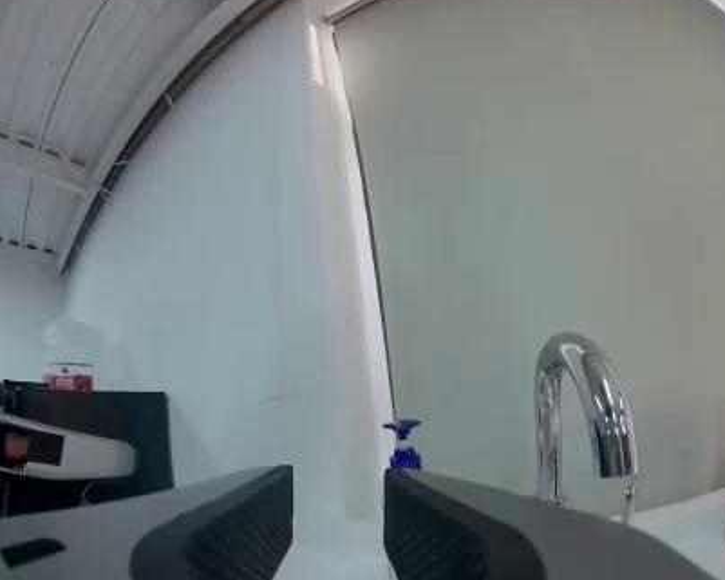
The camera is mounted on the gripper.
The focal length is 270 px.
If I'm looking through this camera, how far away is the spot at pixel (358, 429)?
approximately 0.397 m
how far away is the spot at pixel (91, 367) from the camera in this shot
approximately 0.723 m
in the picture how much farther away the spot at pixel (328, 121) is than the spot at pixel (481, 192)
approximately 0.101 m
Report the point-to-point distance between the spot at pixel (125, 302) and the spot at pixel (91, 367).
approximately 0.287 m
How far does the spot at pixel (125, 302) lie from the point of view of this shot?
approximately 0.866 m
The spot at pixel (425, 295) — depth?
approximately 0.515 m
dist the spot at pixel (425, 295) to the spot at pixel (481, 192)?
approximately 0.238 m
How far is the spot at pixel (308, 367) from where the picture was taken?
approximately 0.398 m
